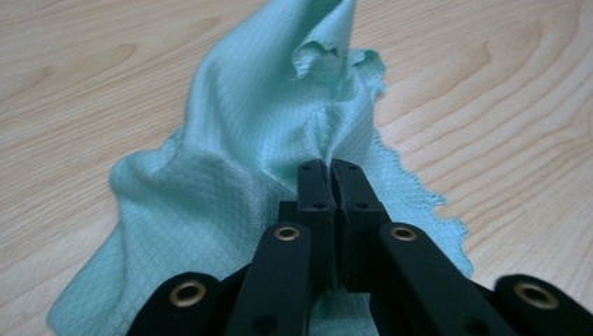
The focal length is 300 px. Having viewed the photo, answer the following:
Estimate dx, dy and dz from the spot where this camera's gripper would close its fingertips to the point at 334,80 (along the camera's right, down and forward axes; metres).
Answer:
(0.007, -0.045, 0.018)

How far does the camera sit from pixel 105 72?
0.510ft

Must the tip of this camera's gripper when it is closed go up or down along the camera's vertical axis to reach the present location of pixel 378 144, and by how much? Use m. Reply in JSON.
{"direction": "up", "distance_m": 0.018}

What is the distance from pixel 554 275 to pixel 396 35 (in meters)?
0.145

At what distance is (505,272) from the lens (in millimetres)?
116

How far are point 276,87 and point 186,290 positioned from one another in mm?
90

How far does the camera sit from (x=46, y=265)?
10.8 cm

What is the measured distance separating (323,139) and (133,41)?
0.129 meters

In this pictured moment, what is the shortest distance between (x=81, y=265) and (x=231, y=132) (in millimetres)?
71

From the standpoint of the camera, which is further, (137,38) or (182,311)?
(137,38)

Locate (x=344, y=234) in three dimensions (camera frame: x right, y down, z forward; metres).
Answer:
(0.012, 0.017, 0.078)

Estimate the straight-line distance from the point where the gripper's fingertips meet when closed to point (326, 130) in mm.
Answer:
22

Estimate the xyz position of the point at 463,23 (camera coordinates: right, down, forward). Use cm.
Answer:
(10.8, -9.4, 19.5)

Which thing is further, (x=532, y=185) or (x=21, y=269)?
(x=532, y=185)

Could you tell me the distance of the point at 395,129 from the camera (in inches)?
5.82

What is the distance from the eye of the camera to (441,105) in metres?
0.158

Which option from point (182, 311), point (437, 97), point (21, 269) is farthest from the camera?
point (437, 97)

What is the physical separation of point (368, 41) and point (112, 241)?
16.4 centimetres

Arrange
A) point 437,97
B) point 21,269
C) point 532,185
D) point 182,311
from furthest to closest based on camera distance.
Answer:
point 437,97 → point 532,185 → point 21,269 → point 182,311

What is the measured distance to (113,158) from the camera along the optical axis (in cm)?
13.0

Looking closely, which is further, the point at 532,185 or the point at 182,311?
the point at 532,185

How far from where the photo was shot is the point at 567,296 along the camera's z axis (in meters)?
0.054

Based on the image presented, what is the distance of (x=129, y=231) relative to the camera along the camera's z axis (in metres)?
0.094

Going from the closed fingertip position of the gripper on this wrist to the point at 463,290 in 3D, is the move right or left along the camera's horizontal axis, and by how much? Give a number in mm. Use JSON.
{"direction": "right", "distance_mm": 21}

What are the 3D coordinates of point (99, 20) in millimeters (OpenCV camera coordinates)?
(-115, -86, 175)

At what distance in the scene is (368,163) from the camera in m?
0.124

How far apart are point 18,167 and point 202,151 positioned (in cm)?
8.9
